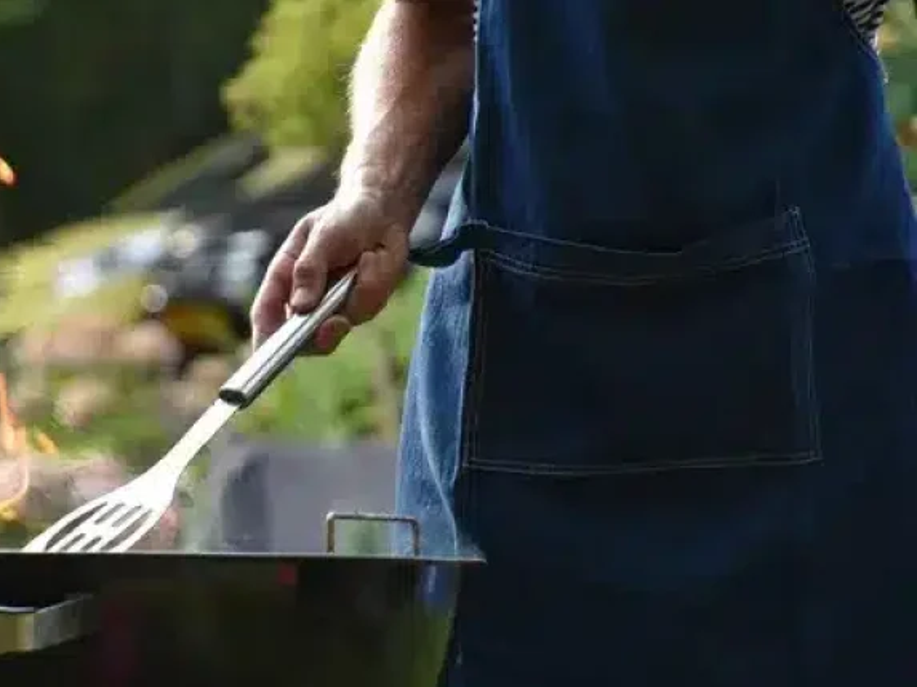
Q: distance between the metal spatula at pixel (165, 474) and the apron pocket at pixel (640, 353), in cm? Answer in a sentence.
Taking depth into account, the metal spatula at pixel (165, 474) and the apron pocket at pixel (640, 353) are 43.3 centimeters apart.
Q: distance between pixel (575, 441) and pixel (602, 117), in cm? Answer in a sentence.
Taking depth into account, pixel (575, 441) and pixel (602, 117) are 27.5 centimeters apart.
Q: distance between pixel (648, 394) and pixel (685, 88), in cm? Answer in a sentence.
Taking depth into account, pixel (648, 394) and pixel (685, 88) are 26.0 centimeters apart.
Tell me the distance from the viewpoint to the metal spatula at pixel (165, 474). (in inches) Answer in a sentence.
The depth of the metal spatula at pixel (165, 474) is 93.8 inches.
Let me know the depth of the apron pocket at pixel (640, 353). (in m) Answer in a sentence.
The range from the camera to the apron pocket at pixel (640, 353) is 2.536 meters.
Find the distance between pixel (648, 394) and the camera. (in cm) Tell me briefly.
Pixel (648, 394) is at a depth of 253.6 centimeters.
